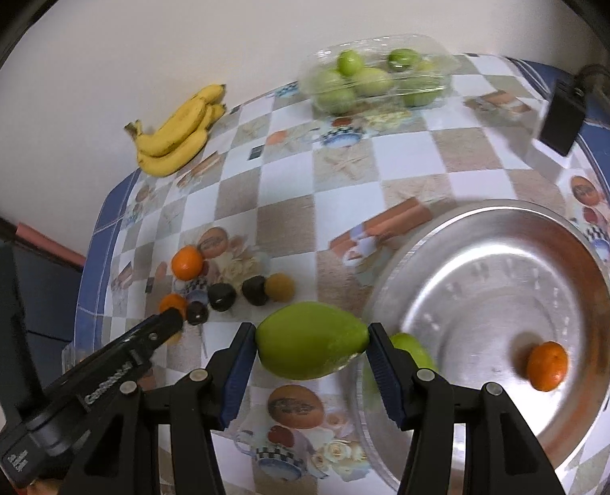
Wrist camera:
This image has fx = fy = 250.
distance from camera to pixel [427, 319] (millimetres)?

161

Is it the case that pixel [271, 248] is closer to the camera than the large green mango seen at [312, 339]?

No

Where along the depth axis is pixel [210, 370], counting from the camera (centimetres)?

7.3

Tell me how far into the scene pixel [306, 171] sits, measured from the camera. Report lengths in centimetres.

25.8

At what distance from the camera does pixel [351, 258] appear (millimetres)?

205

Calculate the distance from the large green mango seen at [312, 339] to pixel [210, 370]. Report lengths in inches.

1.7

